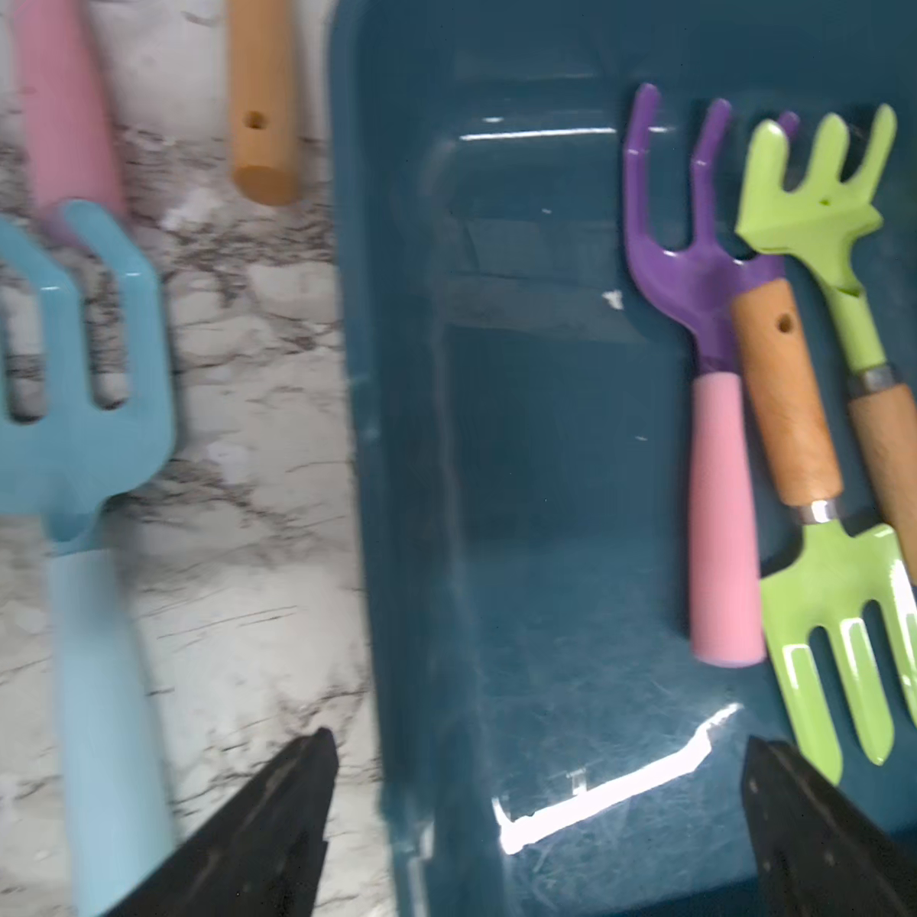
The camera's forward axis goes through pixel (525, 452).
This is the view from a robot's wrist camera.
Give the coordinates of the light blue hand rake relative to where the fingertips meet when the gripper is closed, in centimetres, camera axes x right, y down, z forward.
Answer:
(-16.4, -5.0, 7.6)
hey, could you tell me where the pink handle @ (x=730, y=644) is compared to the gripper's fingertips? i'd like x, y, z in centimetres, with the camera's axes being x right, y down, z forward.
Answer:
(7.0, 0.9, 9.0)
